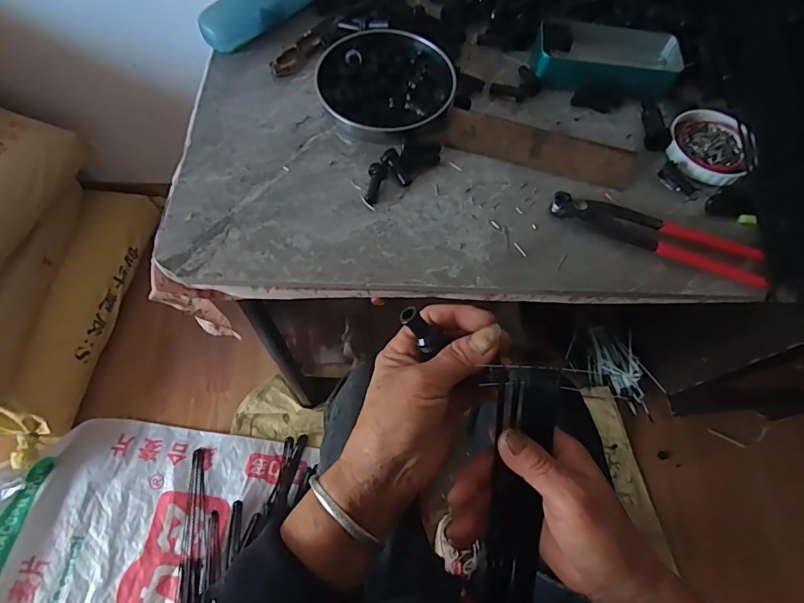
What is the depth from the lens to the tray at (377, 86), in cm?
46.3
